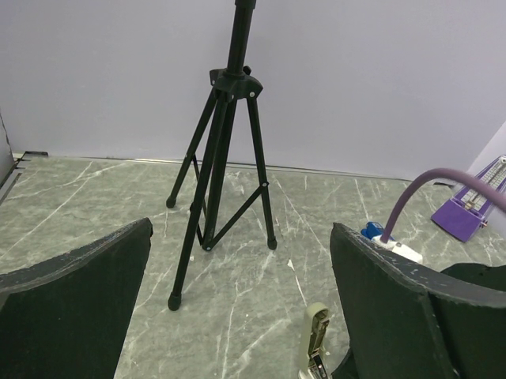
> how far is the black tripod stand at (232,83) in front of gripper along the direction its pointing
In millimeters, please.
239
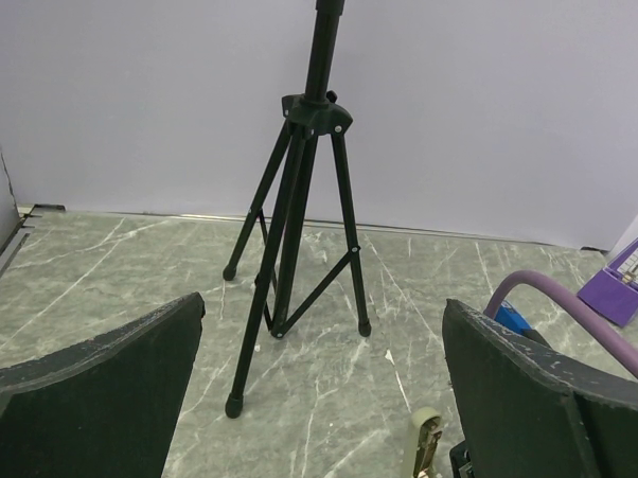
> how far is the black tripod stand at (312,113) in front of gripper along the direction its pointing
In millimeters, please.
240
